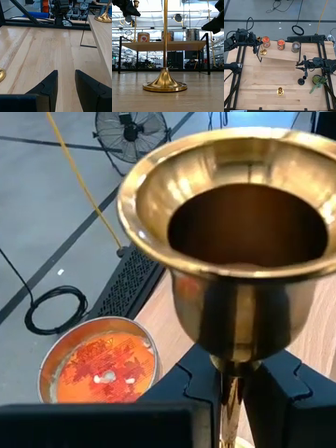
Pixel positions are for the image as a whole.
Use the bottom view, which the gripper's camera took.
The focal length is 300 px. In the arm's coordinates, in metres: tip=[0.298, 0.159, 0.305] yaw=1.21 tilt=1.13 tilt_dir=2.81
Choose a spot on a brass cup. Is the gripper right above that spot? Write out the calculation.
Brass cup: at (257, 233)
Spot straight below the gripper: (226, 336)
Gap right in the image ≈ 0.009 m
Gap up in the image ≈ 0.007 m
Image right, in the arm's axes = (cos(yaw), sin(yaw)) = (cos(1.21), sin(1.21)) = (0.353, 0.936)
Image up, in the arm's axes = (-sin(yaw), cos(yaw)) = (-0.936, 0.353)
Move = gap right · image right + gap up · image up = 0.009 · (0.353, 0.936) + 0.007 · (-0.936, 0.353) = (-0.003, 0.011) m
Goal = tip + move = (0.298, 0.159) + (-0.003, 0.011) = (0.295, 0.170) m
Distance to move = √((-0.003)² + 0.011²) = 0.011 m
Lined up (within 0.02 m)? 0.011 < 0.02, so yes
